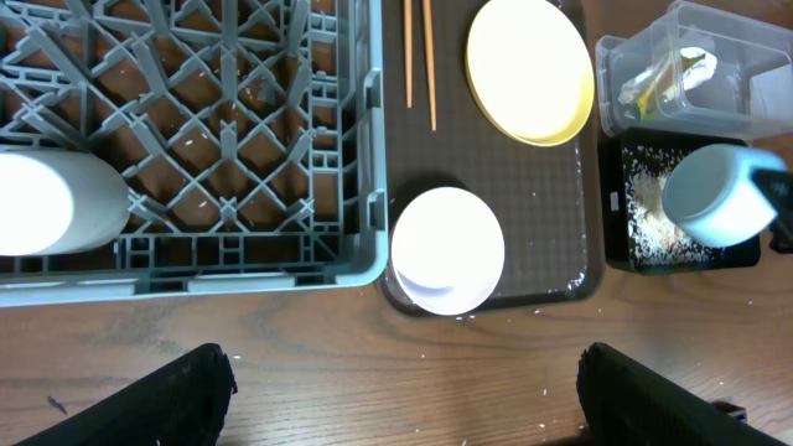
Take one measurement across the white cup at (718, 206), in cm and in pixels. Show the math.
Physical size ≈ 10.9 cm
Edges: (711, 247), (730, 146)
Size in the image = √((730 - 711)² + (247 - 146)²) = 103 px
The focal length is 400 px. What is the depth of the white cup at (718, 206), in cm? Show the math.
Depth = focal length × physical size / size in the image = 400 × 10.9 / 103 = 42.3 cm
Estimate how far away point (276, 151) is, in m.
0.364
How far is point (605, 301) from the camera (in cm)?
51.3
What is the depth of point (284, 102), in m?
0.369
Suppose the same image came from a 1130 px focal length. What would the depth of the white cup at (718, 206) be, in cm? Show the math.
Depth = focal length × physical size / size in the image = 1130 × 10.9 / 103 = 119.6 cm
